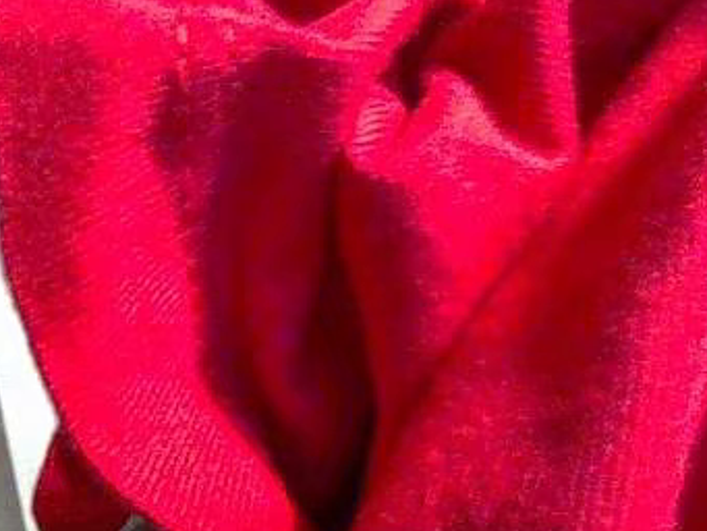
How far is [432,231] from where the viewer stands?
2.44 inches

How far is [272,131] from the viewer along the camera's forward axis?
0.205 ft

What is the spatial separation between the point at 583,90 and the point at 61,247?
42 mm

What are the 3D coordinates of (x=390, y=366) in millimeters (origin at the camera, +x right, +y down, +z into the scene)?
(3, 8, 63)

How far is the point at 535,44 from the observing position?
66 mm

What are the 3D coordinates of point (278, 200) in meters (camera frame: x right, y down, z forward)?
(-0.006, -0.005, 0.064)

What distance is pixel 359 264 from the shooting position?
0.063m

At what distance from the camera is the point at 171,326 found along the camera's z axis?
63mm

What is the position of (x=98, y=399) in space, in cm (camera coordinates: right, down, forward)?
(-1.9, 1.0, 6.1)

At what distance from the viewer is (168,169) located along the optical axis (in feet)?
0.202

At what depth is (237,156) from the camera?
0.063 meters

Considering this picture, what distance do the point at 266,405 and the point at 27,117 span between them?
0.027 meters

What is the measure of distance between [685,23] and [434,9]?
1.9 centimetres

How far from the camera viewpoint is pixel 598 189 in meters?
0.063

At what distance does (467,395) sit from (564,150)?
0.068ft

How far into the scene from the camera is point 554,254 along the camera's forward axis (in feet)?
0.204
